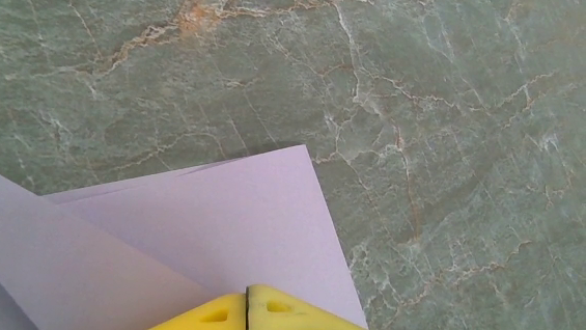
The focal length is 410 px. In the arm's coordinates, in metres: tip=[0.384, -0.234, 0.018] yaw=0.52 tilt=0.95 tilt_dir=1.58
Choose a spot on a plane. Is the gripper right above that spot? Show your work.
Plane: at (202, 230)
Where the gripper would land: (239, 309)
Error right in the image ≈ -0.012 m
Error up in the image ≈ 0.017 m
Image right, in the arm's axes = (cos(yaw), sin(yaw)) = (cos(0.52), sin(0.52)) = (0.868, 0.497)
Image up, in the arm's axes = (-sin(yaw), cos(yaw)) = (-0.497, 0.868)
Move = error right * image right + error up * image up = -0.012 * (0.868, 0.497) + 0.017 * (-0.497, 0.868) = (-0.019, 0.009) m
Goal = tip + move = (0.384, -0.234) + (-0.019, 0.009) = (0.365, -0.225) m
Length of the move = sqrt((-0.019)^2 + 0.009^2) = 0.021 m
Lined up (within 0.02 m)? 0.021 >= 0.02, so no
